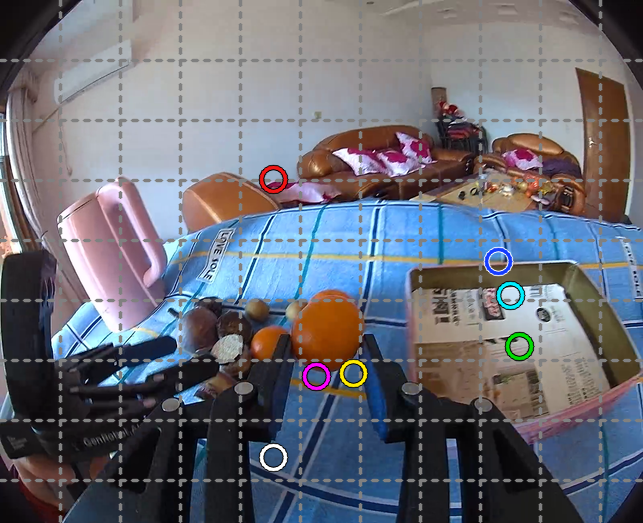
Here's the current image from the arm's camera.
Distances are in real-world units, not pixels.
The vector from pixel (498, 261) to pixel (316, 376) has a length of 21.9 centimetres.
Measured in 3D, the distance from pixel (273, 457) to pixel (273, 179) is 244.8 centimetres.
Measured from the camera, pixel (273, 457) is 13.5 centimetres away.
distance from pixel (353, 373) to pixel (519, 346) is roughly 14.9 centimetres
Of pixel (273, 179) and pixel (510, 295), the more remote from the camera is pixel (273, 179).
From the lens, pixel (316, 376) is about 19.0 centimetres away.
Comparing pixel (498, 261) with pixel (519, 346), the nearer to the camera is pixel (519, 346).
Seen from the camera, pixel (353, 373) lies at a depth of 18.7 centimetres.
